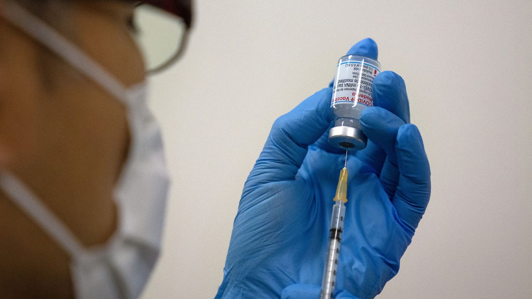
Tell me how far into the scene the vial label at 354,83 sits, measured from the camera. 0.316 m, roughly.
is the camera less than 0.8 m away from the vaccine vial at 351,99 yes
